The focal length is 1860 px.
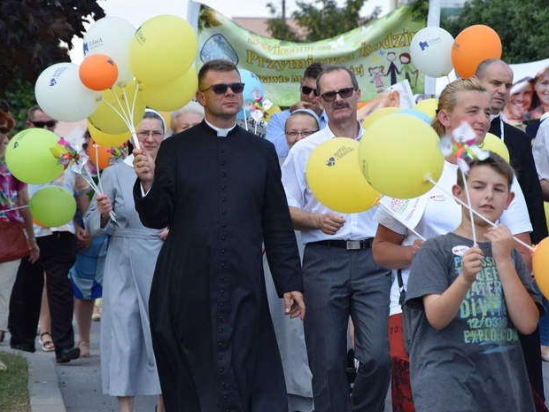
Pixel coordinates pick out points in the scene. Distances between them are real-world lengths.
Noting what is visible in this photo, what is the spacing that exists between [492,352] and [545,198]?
574 centimetres

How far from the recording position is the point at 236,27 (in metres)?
18.5

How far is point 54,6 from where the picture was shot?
11647 millimetres

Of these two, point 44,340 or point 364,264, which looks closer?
point 364,264

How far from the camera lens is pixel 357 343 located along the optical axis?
11209mm

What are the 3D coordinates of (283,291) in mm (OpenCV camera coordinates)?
(52, 474, 10355)

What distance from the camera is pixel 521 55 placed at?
2508 inches

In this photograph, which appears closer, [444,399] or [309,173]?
[444,399]

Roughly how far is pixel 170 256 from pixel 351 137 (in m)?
2.09

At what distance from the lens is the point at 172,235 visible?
1023 centimetres

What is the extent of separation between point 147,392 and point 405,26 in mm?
6333

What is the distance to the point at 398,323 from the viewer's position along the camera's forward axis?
950cm

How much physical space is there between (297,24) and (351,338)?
49.0 metres

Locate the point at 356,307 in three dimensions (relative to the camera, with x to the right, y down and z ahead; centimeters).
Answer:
(50, 61, 1127)

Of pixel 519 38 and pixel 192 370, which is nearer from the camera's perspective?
pixel 192 370

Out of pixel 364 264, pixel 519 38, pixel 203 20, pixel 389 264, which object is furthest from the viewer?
pixel 519 38

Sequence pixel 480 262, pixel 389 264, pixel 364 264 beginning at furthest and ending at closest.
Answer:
1. pixel 364 264
2. pixel 389 264
3. pixel 480 262

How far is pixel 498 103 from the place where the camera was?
38.4 feet

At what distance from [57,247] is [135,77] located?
30.0 ft

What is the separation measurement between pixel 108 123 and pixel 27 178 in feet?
7.51

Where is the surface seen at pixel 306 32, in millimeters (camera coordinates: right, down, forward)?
(1169, -6279, 67155)

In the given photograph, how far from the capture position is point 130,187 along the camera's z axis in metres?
13.4

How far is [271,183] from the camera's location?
1042 centimetres
